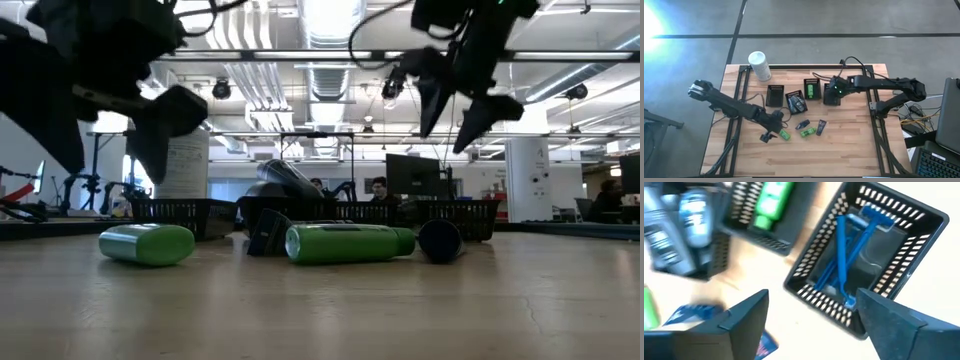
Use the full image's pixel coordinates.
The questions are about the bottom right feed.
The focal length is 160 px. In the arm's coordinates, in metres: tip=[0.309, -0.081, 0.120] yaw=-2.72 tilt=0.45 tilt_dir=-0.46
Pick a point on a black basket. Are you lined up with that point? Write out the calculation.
Black basket: at (920, 218)
Where the gripper would land: (834, 283)
Error right in the image ≈ 0.094 m
Error up in the image ≈ 0.076 m
Image right, in the arm's axes = (cos(yaw), sin(yaw)) = (cos(-2.72), sin(-2.72)) = (-0.912, -0.409)
Image up, in the arm's axes = (-sin(yaw), cos(yaw)) = (0.409, -0.912)
Move = error right × image right + error up × image up = 0.094 × (-0.912, -0.409) + 0.076 × (0.409, -0.912) = (-0.055, -0.108) m
New position = tip + move = (0.309, -0.081) + (-0.055, -0.108) = (0.254, -0.189) m
Length of the move = √((-0.055)² + (-0.108)²) = 0.121 m
Lined up (within 0.02 m)? 0.121 ≥ 0.02, so no
